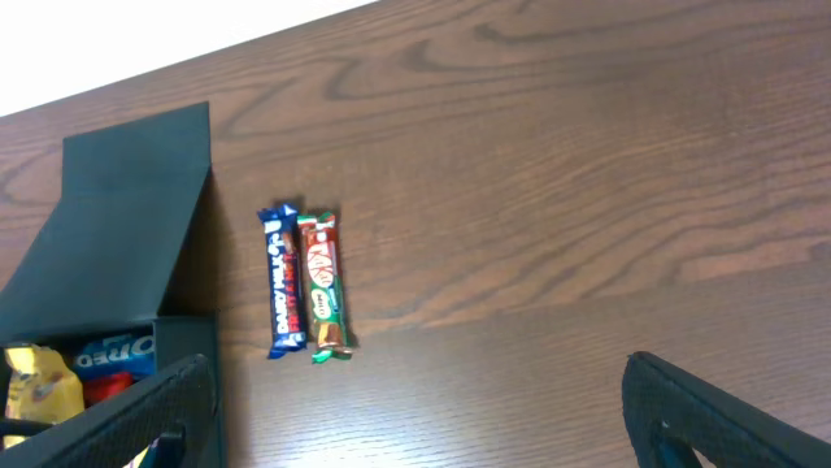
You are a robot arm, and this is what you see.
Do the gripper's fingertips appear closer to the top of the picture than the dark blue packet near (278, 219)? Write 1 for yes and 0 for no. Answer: 0
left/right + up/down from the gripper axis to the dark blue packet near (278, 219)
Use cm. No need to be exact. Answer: Left by 13 centimeters, down by 9 centimeters
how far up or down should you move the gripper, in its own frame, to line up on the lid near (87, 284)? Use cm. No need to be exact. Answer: Down by 14 centimeters
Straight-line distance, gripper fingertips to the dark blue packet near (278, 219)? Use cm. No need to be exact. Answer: 35 centimeters
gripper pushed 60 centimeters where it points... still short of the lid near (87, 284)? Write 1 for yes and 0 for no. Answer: 0
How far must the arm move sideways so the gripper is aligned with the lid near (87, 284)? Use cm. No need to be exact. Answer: Left by 31 centimeters
